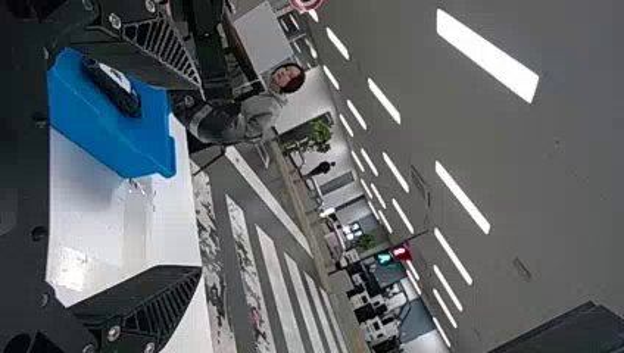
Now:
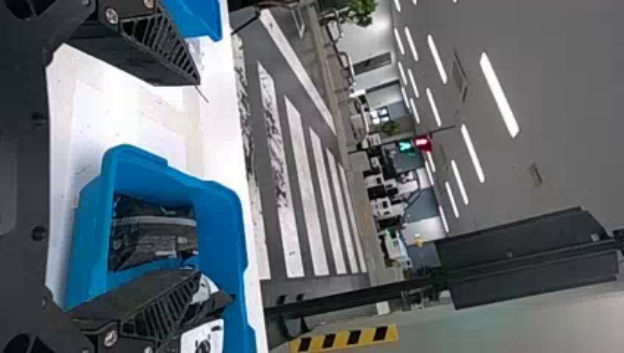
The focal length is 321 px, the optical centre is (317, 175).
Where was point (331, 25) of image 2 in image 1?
[294, 154]
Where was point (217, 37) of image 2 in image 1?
[169, 173]
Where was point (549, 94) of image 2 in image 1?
[507, 189]
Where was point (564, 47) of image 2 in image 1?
[505, 148]
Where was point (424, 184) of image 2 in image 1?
[412, 295]
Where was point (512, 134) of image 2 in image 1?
[485, 230]
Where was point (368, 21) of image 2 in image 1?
[327, 147]
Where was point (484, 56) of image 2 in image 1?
[438, 163]
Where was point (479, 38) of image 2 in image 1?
[428, 150]
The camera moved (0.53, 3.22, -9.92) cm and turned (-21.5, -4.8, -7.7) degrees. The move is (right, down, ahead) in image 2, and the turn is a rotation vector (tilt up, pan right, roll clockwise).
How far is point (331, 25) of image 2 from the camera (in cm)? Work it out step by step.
Same point in image 1: (294, 154)
Lens distortion: small
Corrected for the turn = (294, 154) rotated by (21.5, 4.8, 7.7) degrees = (332, 23)
Parallax in y = 23 − 25 = -2 px, too small to triangulate
Estimated depth ≈ 786.4 cm
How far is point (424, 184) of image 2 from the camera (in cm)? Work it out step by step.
Same point in image 1: (412, 295)
Lens distortion: small
Corrected for the turn = (412, 295) rotated by (21.5, 4.8, 7.7) degrees = (426, 184)
Parallax in x = 426 − 424 = 2 px, too small to triangulate
Estimated depth ≈ 853.8 cm
